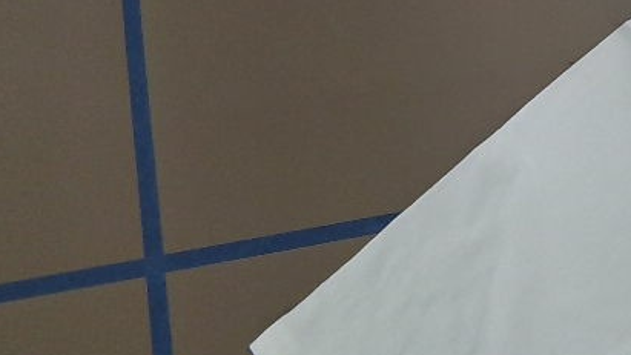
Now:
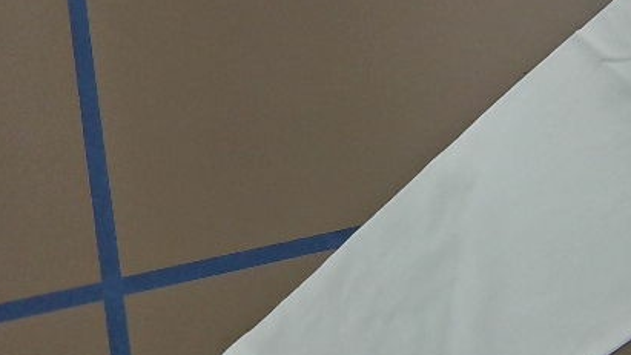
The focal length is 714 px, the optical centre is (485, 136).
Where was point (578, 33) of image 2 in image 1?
[627, 23]
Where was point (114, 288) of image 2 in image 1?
[156, 264]
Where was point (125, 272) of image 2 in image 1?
[167, 250]
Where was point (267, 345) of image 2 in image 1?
[306, 327]
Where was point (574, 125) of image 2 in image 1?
[620, 117]
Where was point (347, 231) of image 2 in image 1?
[387, 217]
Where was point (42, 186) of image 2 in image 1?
[87, 160]
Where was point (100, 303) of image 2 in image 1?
[142, 279]
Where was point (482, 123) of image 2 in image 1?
[526, 112]
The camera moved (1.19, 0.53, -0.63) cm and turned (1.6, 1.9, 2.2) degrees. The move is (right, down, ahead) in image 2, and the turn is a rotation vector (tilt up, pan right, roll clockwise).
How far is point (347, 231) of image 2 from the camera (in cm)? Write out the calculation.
Match in image 1: (387, 217)
Lens distortion: small
Without the rotation = (387, 217) rotated by (-1.6, -1.9, -2.2) degrees = (366, 242)
Disparity in x = 366 - 347 = 19 px
Pixels from centre = 366 - 485 = -119 px
Depth = (focal length * move right - pixels from centre * move ahead) / disparity = (714 * 1.19 - (-119) * (-0.63)) / 19 = (849.66 - 74.97) / 19 = 774.69 / 19 = 40.8 cm
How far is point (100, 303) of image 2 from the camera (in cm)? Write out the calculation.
Match in image 1: (142, 279)
Lens distortion: small
Without the rotation = (142, 279) rotated by (-1.6, -1.9, -2.2) degrees = (116, 316)
Disparity in x = 116 - 100 = 16 px
Pixels from centre = 116 - 485 = -369 px
Depth = (focal length * move right - pixels from centre * move ahead) / disparity = (714 * 1.19 - (-369) * (-0.63)) / 16 = (849.66 - 232.47) / 16 = 617.19 / 16 = 38.6 cm
